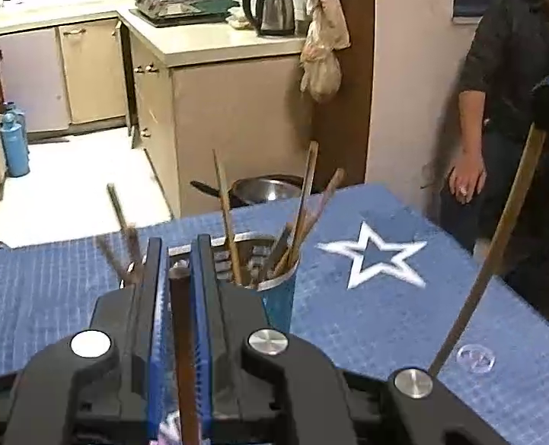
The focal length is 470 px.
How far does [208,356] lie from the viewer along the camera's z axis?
0.086 m

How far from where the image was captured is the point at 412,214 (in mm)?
728

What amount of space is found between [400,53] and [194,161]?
2.607 ft

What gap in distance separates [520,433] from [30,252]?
2.192 feet

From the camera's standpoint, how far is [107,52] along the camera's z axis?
2.566 m

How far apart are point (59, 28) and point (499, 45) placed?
238.3 cm

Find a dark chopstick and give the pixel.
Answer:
[187,406]

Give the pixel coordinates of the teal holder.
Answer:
(277, 296)

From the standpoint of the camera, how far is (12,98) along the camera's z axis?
8.136ft

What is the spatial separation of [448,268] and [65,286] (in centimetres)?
50.9

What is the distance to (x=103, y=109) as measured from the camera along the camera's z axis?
2.767 meters

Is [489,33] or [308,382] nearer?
[308,382]

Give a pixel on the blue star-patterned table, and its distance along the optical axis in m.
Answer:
(368, 322), 0.531 m

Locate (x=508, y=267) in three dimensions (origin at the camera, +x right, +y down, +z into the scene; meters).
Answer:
(0.911, 0.204, 1.650)

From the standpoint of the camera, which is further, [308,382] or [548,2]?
[548,2]

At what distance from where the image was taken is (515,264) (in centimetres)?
160.1

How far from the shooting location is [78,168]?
8.018 feet

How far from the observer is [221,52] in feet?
4.715

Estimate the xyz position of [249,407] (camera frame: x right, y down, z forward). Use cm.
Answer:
(-0.3, 3.1, 7.5)

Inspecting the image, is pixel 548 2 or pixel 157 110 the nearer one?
pixel 548 2
